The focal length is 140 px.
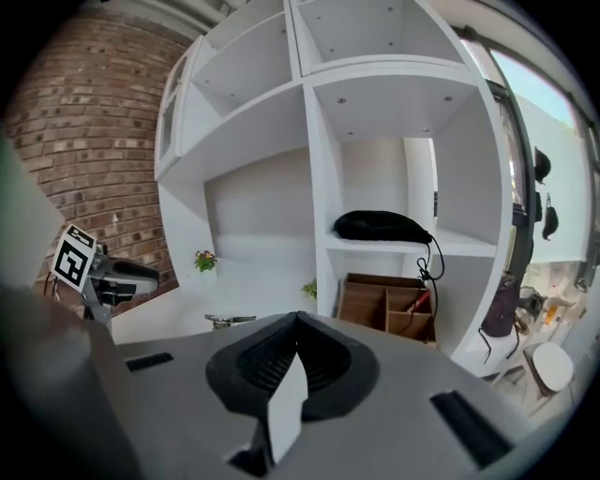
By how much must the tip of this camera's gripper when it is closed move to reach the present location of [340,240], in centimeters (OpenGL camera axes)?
(6.2, 5.6, -7.9)

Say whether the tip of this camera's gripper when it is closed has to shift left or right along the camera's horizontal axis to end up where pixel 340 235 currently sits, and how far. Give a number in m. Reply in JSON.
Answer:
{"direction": "right", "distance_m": 0.062}

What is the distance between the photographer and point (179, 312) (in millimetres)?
377

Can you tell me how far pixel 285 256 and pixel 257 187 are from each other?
34.4cm

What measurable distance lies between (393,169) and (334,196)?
31.1 centimetres

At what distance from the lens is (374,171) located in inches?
15.98

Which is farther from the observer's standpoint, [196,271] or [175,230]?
[196,271]

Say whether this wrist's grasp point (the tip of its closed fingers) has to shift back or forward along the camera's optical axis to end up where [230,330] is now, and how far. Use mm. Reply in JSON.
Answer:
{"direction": "back", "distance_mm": 31}

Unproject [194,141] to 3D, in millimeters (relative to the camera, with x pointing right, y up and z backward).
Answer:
(-277, 268, -273)

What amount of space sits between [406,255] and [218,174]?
0.834 m

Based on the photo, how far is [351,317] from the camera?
318 millimetres

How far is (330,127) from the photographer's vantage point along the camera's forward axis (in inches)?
9.12

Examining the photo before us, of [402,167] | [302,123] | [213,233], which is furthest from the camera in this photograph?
[213,233]

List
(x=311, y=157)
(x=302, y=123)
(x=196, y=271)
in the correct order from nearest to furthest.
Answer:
1. (x=311, y=157)
2. (x=302, y=123)
3. (x=196, y=271)

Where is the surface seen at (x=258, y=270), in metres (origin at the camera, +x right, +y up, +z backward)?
(-0.181, -0.119, -0.595)

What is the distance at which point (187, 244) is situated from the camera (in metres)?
0.578

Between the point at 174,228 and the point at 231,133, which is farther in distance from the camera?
the point at 174,228

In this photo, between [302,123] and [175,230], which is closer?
[302,123]

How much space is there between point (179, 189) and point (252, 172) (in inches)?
14.18

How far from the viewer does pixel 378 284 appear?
314 millimetres

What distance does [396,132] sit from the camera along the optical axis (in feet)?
0.817

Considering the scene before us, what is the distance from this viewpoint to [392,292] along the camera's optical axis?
26.3 centimetres

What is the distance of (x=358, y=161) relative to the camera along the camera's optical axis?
0.420 meters

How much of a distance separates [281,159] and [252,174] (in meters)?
0.163

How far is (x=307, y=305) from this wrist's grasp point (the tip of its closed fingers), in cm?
35.8

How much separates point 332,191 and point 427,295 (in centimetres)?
27.9

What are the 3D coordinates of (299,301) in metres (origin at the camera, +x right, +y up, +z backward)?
(-0.001, -0.196, -0.454)
